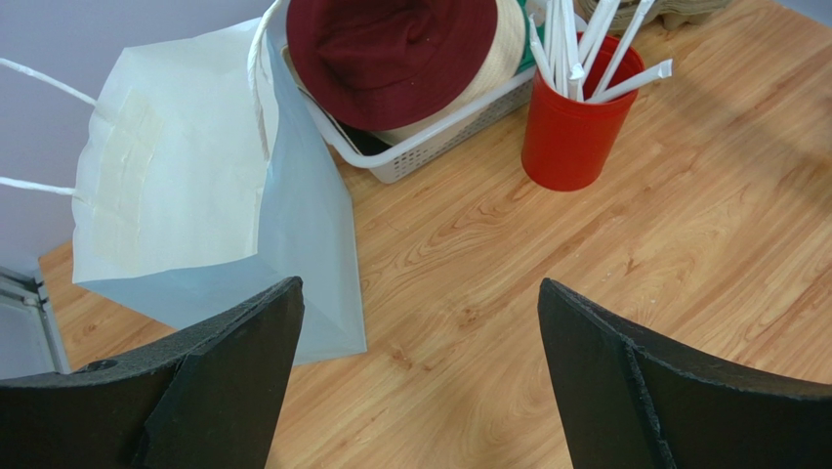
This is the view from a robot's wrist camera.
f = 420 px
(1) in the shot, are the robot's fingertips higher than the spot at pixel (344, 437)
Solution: yes
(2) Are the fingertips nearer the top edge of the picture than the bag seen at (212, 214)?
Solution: no
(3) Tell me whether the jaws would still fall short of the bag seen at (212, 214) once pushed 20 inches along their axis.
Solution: no
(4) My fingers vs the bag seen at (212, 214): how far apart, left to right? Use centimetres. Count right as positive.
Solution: -21.4
